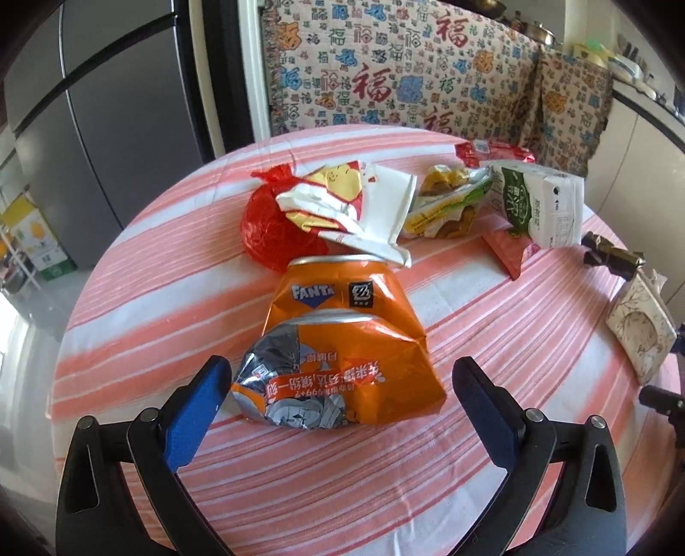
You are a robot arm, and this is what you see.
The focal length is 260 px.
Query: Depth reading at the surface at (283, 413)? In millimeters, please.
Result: 97 millimetres
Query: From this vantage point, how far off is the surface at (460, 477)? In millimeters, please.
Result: 91 millimetres
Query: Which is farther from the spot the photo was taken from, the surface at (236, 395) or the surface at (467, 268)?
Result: the surface at (467, 268)
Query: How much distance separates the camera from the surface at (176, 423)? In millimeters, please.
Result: 63 millimetres
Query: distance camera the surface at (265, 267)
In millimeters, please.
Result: 172 millimetres
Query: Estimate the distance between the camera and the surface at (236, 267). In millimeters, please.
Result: 172 millimetres
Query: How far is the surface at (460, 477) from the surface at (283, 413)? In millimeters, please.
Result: 88 millimetres
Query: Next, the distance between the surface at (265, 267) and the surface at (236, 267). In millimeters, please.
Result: 21 millimetres
